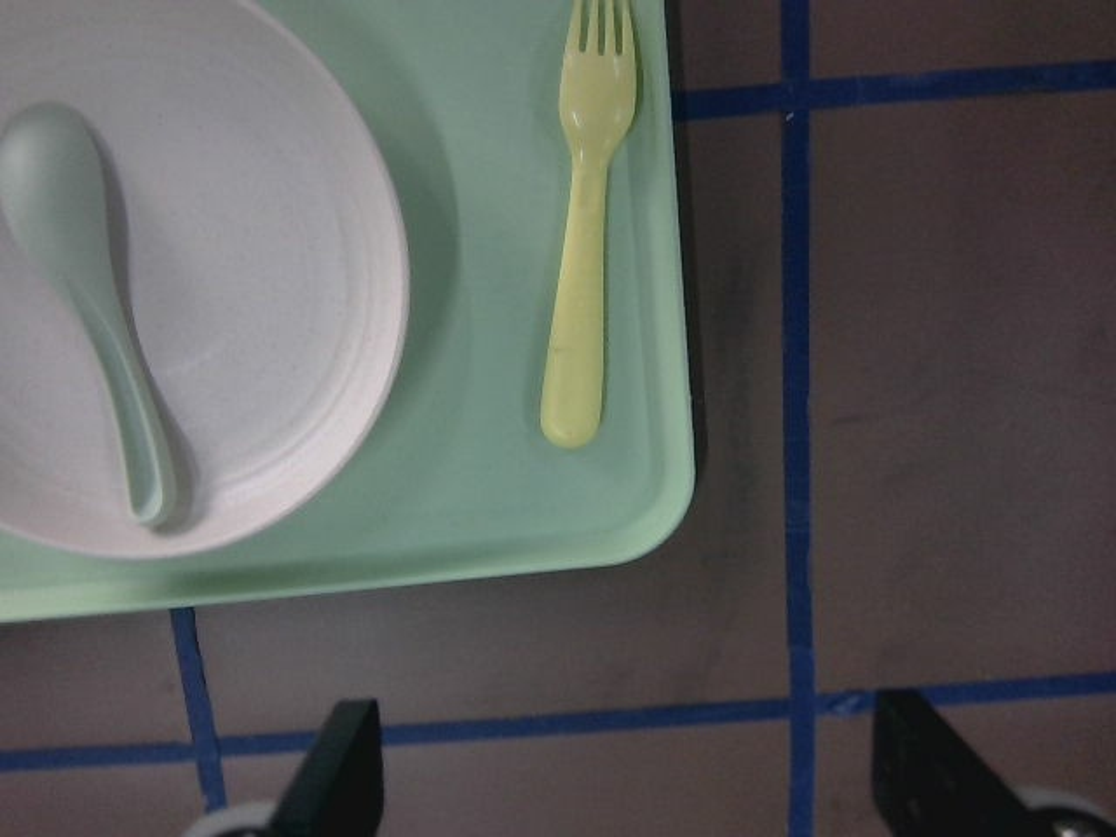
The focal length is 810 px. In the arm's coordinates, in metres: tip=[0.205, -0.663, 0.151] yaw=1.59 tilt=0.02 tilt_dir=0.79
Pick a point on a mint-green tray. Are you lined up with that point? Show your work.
Mint-green tray: pixel (455, 489)
Going straight down, the gripper lands at: (591, 526)
Error right in the image: about -0.052 m
Error up in the image: about 0.016 m
Image right, in the arm's axes = (cos(yaw), sin(yaw)) = (cos(1.59), sin(1.59)) = (-0.019, 1.000)
Image up, in the arm's axes = (-sin(yaw), cos(yaw)) = (-1.000, -0.019)
Move = error right * image right + error up * image up = -0.052 * (-0.019, 1.000) + 0.016 * (-1.000, -0.019) = (-0.015, -0.052) m
New position = tip + move = (0.205, -0.663) + (-0.015, -0.052) = (0.190, -0.715) m
Distance to move = sqrt((-0.015)^2 + (-0.052)^2) = 0.054 m
Lined up (within 0.02 m)? 0.054 >= 0.02, so no
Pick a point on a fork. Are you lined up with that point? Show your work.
Fork: pixel (598, 61)
Going straight down, the gripper lands at: (591, 526)
Error right in the image: about 0.005 m
Error up in the image: about 0.164 m
Image right, in the arm's axes = (cos(yaw), sin(yaw)) = (cos(1.59), sin(1.59)) = (-0.019, 1.000)
Image up, in the arm's axes = (-sin(yaw), cos(yaw)) = (-1.000, -0.019)
Move = error right * image right + error up * image up = 0.005 * (-0.019, 1.000) + 0.164 * (-1.000, -0.019) = (-0.164, 0.002) m
New position = tip + move = (0.205, -0.663) + (-0.164, 0.002) = (0.041, -0.661) m
Distance to move = sqrt((-0.164)^2 + 0.002^2) = 0.164 m
Lined up (within 0.02 m)? 0.164 >= 0.02, so no
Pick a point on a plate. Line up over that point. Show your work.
Plate: pixel (262, 248)
Going straight down, the gripper lands at: (591, 526)
Error right in the image: about -0.114 m
Error up in the image: about 0.106 m
Image right, in the arm's axes = (cos(yaw), sin(yaw)) = (cos(1.59), sin(1.59)) = (-0.019, 1.000)
Image up, in the arm's axes = (-sin(yaw), cos(yaw)) = (-1.000, -0.019)
Move = error right * image right + error up * image up = -0.114 * (-0.019, 1.000) + 0.106 * (-1.000, -0.019) = (-0.104, -0.116) m
New position = tip + move = (0.205, -0.663) + (-0.104, -0.116) = (0.101, -0.779) m
Distance to move = sqrt((-0.104)^2 + (-0.116)^2) = 0.156 m
Lined up already (within 0.02 m)? 0.156 >= 0.02, so no
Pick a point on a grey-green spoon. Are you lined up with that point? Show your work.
Grey-green spoon: pixel (53, 175)
Going straight down, the gripper lands at: (591, 526)
Error right in the image: about -0.178 m
Error up in the image: about 0.131 m
Image right, in the arm's axes = (cos(yaw), sin(yaw)) = (cos(1.59), sin(1.59)) = (-0.019, 1.000)
Image up, in the arm's axes = (-sin(yaw), cos(yaw)) = (-1.000, -0.019)
Move = error right * image right + error up * image up = -0.178 * (-0.019, 1.000) + 0.131 * (-1.000, -0.019) = (-0.128, -0.180) m
New position = tip + move = (0.205, -0.663) + (-0.128, -0.180) = (0.077, -0.843) m
Distance to move = sqrt((-0.128)^2 + (-0.180)^2) = 0.221 m
Lined up (within 0.02 m)? 0.221 >= 0.02, so no
